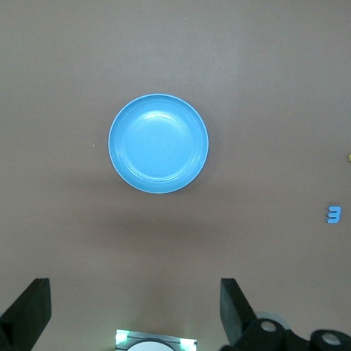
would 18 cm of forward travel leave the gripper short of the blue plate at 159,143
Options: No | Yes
Yes
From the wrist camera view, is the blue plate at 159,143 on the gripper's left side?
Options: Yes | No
No
